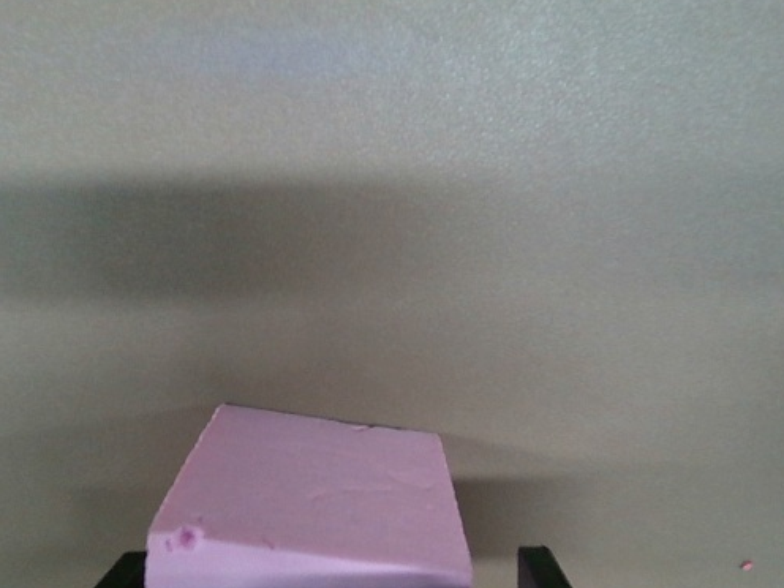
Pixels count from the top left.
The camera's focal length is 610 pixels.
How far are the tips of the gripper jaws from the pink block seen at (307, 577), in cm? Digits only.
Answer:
5.4
